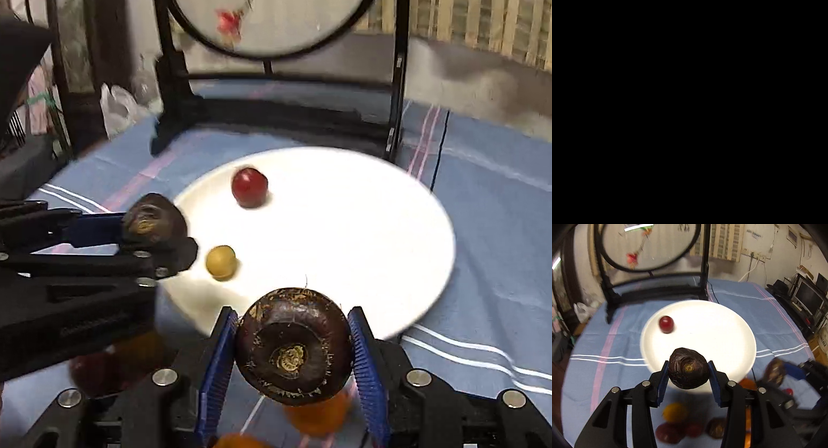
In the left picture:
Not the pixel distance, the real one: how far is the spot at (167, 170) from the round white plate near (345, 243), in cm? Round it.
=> 27 cm
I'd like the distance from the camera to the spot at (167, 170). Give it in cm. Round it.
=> 43 cm
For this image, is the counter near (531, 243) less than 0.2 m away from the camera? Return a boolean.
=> false
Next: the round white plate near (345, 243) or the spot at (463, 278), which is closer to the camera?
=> the spot at (463, 278)
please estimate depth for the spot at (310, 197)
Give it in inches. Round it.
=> 14 in
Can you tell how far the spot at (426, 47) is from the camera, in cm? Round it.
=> 83 cm
